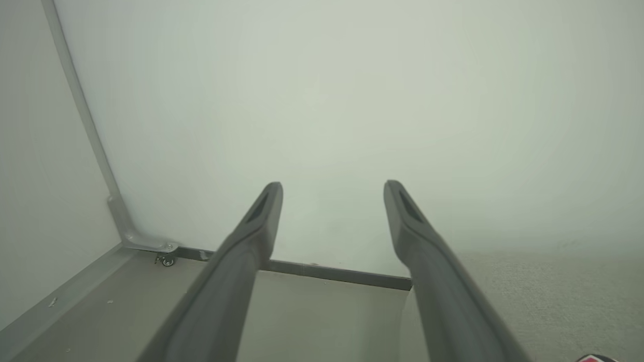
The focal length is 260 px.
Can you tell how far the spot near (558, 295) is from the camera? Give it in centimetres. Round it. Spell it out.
thirty-three centimetres

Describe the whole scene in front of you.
Two grey gripper fingers reach forward towards a plain, pale wall or panel. On the left, a grey strip runs down to a corner, where a small dark object sits near the base. Below is a flat greyish surface, with a paler, speckled area at the lower right and part of a dark, red and white item at the bottom edge.

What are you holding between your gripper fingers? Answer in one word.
Nothing

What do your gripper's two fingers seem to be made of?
Grey plastic, it seems

